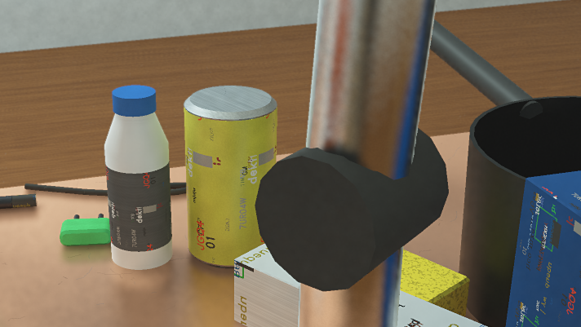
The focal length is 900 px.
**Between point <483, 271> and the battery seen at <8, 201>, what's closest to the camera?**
point <483, 271>

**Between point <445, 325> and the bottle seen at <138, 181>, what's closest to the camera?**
point <445, 325>

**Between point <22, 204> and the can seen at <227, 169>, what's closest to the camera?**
the can seen at <227, 169>

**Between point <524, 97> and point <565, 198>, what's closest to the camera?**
point <565, 198>

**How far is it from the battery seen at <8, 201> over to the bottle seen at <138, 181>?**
17 centimetres

